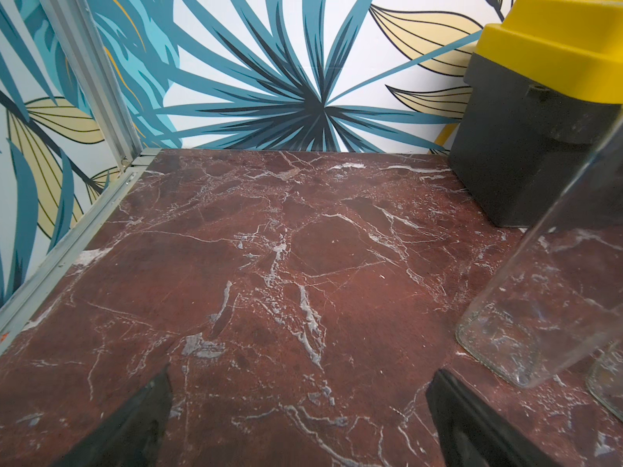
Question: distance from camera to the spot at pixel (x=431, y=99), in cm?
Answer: 40.5

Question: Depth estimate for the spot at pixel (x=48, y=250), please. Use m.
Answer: 0.302

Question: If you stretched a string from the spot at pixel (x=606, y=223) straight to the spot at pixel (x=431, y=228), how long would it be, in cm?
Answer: 17.3

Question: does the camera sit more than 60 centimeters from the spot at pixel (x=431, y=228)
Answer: No

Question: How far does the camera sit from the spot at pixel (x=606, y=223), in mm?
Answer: 125

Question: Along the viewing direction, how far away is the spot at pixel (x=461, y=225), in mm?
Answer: 305

